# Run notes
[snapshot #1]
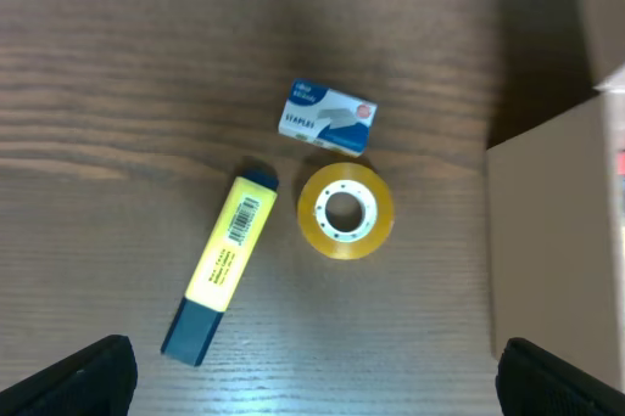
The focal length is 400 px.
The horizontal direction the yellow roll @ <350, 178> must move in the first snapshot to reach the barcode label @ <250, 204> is left.
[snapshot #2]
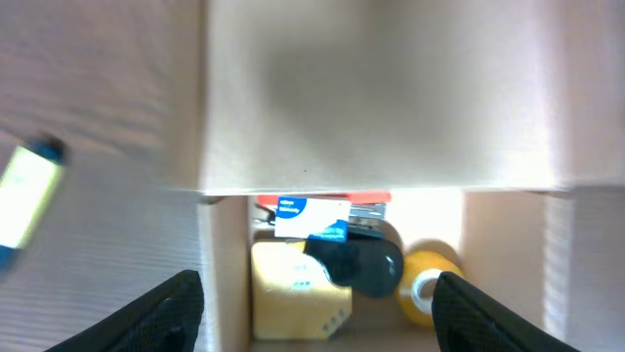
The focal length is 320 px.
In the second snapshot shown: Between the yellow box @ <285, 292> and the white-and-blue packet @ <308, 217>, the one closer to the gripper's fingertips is the white-and-blue packet.
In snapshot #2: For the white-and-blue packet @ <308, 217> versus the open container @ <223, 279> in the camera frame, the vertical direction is up.
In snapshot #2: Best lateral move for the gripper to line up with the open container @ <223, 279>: left.
